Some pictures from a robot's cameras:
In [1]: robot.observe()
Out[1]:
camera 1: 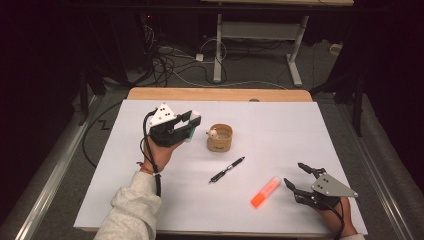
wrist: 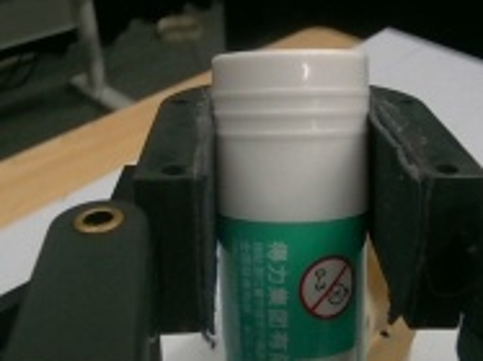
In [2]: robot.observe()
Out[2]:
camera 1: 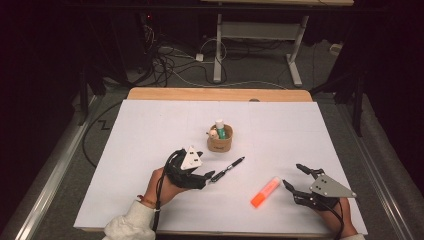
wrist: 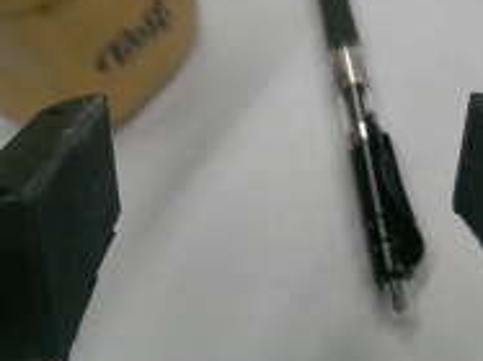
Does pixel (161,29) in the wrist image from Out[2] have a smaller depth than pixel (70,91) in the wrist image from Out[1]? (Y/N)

Y.

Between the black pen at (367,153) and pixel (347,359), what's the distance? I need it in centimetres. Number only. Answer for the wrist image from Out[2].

6.2

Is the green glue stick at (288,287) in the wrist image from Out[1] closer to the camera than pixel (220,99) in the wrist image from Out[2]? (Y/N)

Y.

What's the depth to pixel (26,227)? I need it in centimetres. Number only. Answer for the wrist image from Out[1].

36.1

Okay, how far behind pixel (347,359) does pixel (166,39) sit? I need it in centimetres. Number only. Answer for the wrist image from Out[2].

4.1

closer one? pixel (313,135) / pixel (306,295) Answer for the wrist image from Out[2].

pixel (306,295)

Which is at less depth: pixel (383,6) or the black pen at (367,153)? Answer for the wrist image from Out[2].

black pen at (367,153)

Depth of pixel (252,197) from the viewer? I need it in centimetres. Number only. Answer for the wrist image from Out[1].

9.6

